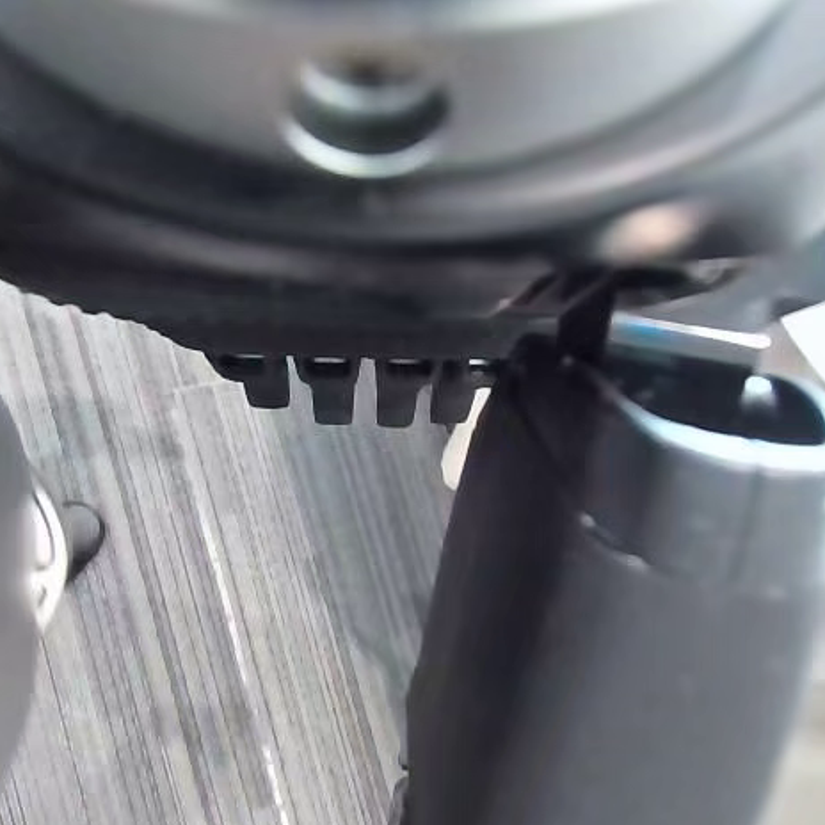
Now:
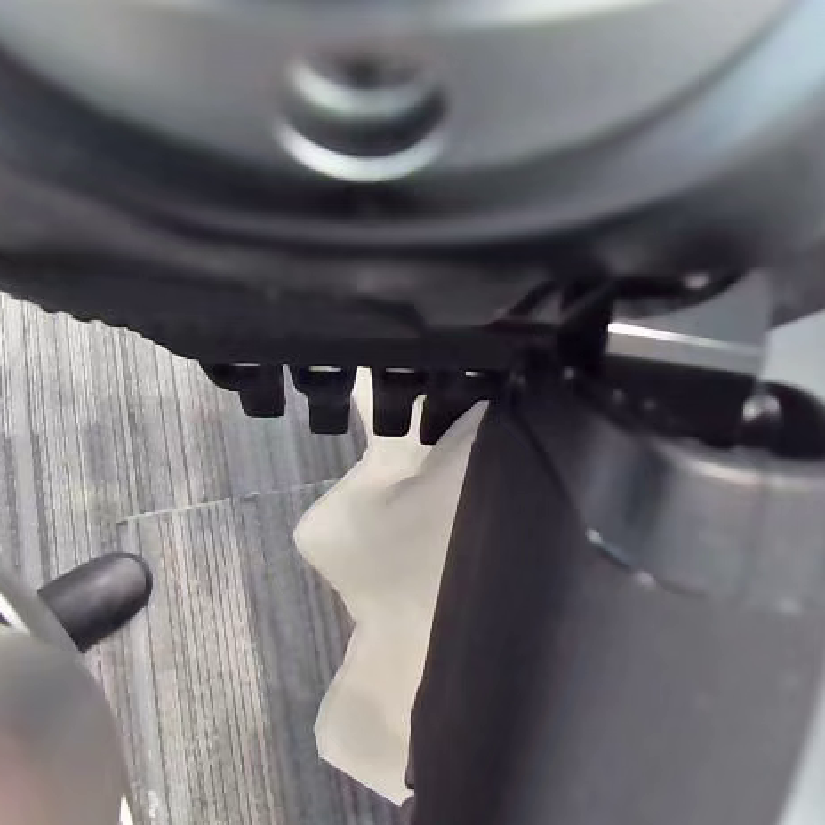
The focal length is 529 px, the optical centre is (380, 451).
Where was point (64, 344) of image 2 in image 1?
hidden
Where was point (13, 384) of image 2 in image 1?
hidden
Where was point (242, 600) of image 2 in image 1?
[294, 475]
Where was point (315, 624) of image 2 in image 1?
[358, 492]
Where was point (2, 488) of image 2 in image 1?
[55, 385]
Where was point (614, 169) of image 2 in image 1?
moved
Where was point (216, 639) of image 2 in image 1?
[275, 510]
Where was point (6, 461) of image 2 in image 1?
[54, 359]
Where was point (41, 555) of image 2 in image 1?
[105, 446]
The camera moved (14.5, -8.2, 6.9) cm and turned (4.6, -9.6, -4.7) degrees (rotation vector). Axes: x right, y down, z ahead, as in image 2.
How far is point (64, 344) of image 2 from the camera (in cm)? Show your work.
In image 1: hidden, so can't triangulate
Depth: about 56.8 cm
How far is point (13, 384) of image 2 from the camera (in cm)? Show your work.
In image 1: hidden, so can't triangulate
Depth: about 55.2 cm
